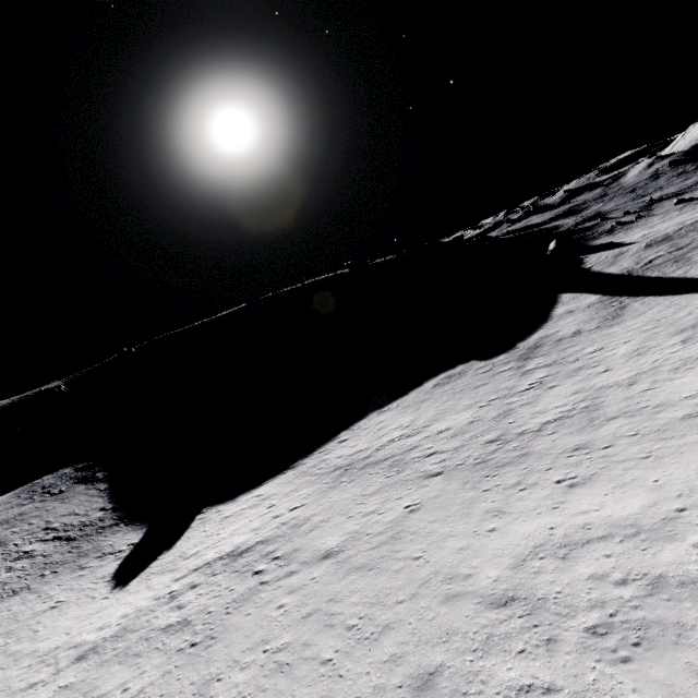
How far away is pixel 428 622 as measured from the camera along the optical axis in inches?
398

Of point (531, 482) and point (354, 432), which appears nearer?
point (531, 482)

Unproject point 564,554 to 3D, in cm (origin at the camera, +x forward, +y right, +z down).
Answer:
(1031, 636, 607)

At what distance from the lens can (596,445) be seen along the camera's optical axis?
1496cm

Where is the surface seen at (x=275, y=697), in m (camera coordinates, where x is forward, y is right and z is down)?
(9.81, -2.07, 9.80)

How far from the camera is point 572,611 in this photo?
865 centimetres

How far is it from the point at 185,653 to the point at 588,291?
158 ft

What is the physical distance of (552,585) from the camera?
9547mm

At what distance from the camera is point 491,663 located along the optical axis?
829 centimetres

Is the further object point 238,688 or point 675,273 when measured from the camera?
point 675,273

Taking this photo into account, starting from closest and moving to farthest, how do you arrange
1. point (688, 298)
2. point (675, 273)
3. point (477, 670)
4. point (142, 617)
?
point (477, 670), point (142, 617), point (688, 298), point (675, 273)

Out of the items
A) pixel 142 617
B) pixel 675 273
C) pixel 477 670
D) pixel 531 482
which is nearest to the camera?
pixel 477 670

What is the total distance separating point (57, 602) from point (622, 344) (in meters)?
43.0

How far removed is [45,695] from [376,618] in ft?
50.1

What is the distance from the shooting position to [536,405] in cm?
2152

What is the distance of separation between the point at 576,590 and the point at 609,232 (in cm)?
8487

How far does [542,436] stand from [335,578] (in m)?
11.9

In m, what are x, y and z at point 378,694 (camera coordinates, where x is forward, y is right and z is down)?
(8.73, 0.75, 8.64)

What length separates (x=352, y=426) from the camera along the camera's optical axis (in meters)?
34.2

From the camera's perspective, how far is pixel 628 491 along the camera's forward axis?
11.6 m

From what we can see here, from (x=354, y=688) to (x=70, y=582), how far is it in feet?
90.7

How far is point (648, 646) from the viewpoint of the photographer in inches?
287

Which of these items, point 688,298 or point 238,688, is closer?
point 238,688
